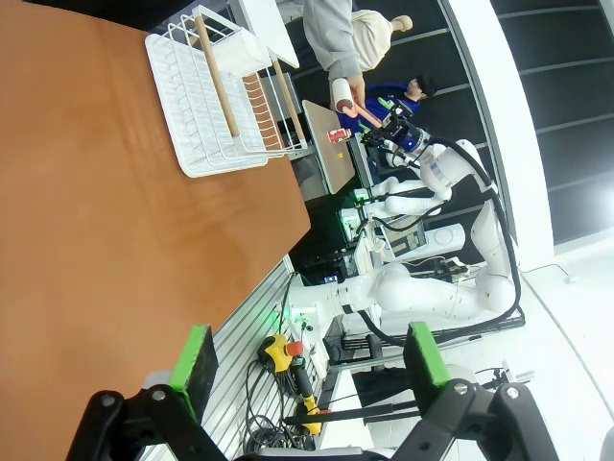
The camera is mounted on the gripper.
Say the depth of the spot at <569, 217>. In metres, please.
2.94 metres
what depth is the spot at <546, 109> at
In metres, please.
2.70 metres
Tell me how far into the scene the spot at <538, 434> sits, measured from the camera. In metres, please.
0.08 metres
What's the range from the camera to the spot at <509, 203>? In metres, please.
3.05 metres
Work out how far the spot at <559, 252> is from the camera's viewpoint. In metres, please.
3.05 metres
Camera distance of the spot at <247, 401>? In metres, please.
0.71 metres
